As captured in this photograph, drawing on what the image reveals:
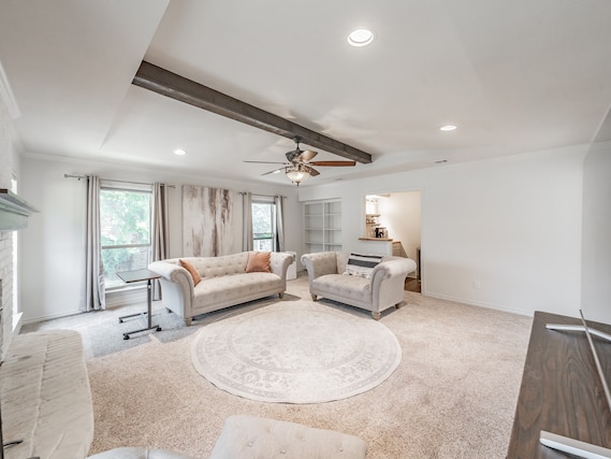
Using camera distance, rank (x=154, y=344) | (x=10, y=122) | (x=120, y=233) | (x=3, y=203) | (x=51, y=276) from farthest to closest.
(x=120, y=233), (x=51, y=276), (x=154, y=344), (x=10, y=122), (x=3, y=203)

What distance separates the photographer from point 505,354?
2831 mm

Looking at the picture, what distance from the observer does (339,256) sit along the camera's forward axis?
5074mm

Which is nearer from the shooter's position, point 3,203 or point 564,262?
point 3,203

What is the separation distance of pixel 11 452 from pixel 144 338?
2018 millimetres

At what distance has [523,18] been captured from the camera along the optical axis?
1439 mm

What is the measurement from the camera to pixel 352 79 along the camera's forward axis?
2031 mm

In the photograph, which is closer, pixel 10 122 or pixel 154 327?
pixel 10 122

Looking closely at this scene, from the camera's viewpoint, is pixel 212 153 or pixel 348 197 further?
pixel 348 197

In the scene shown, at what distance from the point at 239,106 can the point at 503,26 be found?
1.88m

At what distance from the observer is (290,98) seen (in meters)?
2.35

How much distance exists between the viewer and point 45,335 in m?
2.31

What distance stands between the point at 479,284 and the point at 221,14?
4.83 meters

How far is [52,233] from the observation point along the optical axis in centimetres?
364

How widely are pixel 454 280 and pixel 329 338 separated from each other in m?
2.73

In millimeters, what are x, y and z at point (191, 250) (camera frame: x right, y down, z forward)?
(-2288, 431, 5122)

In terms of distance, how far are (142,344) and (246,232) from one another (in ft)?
11.3

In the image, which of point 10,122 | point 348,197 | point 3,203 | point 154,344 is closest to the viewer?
point 3,203

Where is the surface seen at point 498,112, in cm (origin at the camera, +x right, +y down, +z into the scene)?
(182, -111, 261)

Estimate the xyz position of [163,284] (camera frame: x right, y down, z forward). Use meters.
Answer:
(-2.16, 0.83, 3.86)

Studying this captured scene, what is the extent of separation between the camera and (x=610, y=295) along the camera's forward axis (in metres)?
1.10

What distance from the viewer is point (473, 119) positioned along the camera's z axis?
2.82 m

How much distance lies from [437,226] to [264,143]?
334 centimetres
